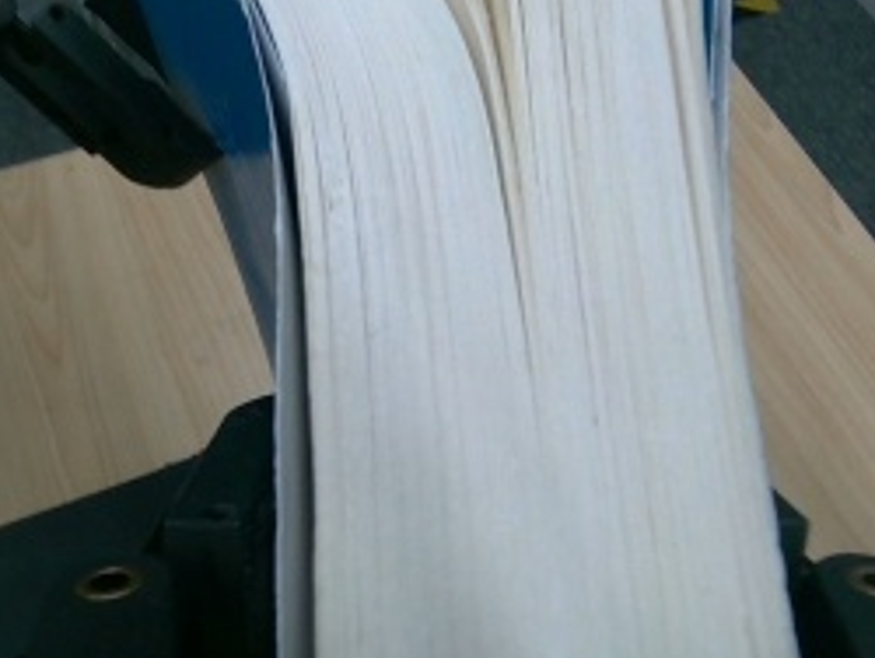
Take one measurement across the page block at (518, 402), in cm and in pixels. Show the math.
True size ≈ 4.4 cm
Edge pixels: (279, 415), (751, 390)
Size in the image = √((751 − 279)² + (415 − 390)²) = 473 px
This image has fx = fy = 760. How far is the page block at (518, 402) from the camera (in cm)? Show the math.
Depth = focal length × true size ÷ size in the image = 760 × 4.4 ÷ 473 = 7.1 cm
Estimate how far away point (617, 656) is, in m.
0.063
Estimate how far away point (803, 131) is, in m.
1.286
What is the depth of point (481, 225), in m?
0.074
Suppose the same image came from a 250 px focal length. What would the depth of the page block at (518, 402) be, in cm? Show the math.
Depth = focal length × true size ÷ size in the image = 250 × 4.4 ÷ 473 = 2.3 cm
